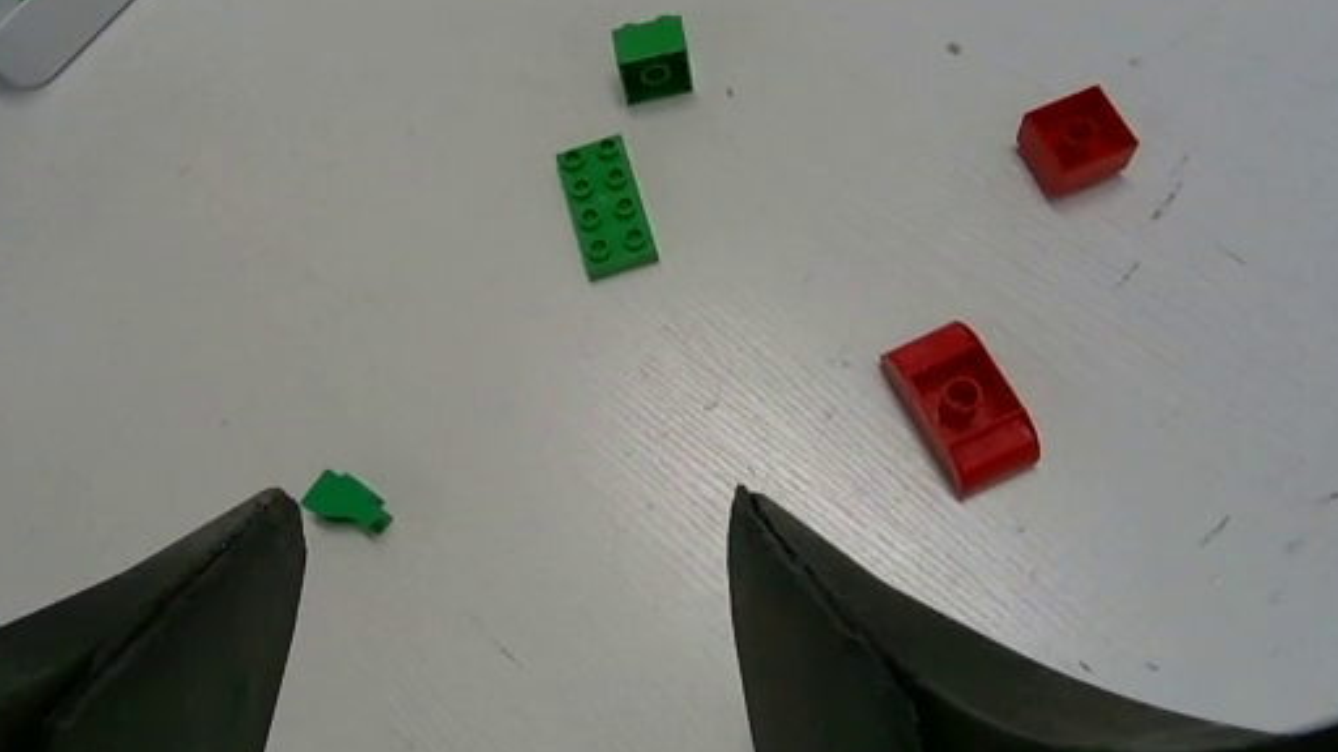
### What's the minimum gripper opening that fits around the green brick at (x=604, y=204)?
3 cm

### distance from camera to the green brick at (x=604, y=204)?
45 cm

